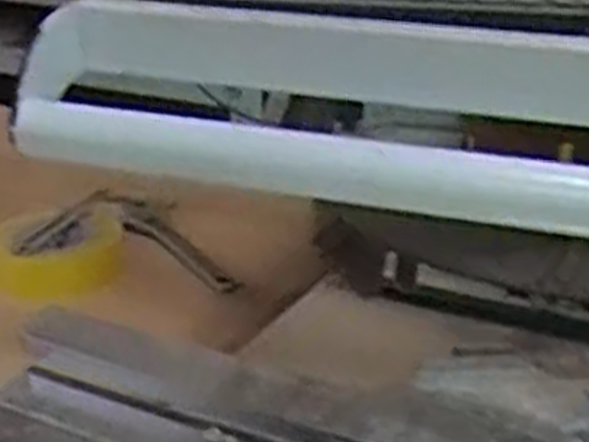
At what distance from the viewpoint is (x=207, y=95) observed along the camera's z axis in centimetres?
77.5

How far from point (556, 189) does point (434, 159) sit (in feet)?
0.234

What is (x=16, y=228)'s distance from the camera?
3.776 ft

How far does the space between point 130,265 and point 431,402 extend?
54.6 centimetres

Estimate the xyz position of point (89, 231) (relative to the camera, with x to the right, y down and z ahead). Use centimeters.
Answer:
(-21.6, 1.1, 115.5)

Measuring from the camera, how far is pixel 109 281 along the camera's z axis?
119.9cm

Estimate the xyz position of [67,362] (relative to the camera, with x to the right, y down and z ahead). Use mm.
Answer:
(-179, 112, 872)

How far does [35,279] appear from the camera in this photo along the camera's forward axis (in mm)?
1171

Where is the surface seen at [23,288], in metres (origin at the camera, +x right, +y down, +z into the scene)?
(-0.286, 0.071, 1.164)

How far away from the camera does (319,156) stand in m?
0.676

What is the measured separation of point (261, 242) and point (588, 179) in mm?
842

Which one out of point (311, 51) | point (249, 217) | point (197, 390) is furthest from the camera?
point (249, 217)

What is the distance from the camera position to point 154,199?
1285mm

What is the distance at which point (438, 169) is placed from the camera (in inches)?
24.42

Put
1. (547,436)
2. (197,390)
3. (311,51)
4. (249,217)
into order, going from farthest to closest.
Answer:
(249,217), (197,390), (311,51), (547,436)

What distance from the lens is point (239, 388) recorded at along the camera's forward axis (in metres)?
1.003

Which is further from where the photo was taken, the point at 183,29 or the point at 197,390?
the point at 197,390

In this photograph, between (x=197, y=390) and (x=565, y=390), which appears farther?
(x=197, y=390)

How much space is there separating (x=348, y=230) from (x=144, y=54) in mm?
491

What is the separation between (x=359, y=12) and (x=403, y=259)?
579mm

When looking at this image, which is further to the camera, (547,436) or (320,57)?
(320,57)

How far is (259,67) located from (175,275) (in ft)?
1.634

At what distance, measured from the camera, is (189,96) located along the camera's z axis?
0.759m
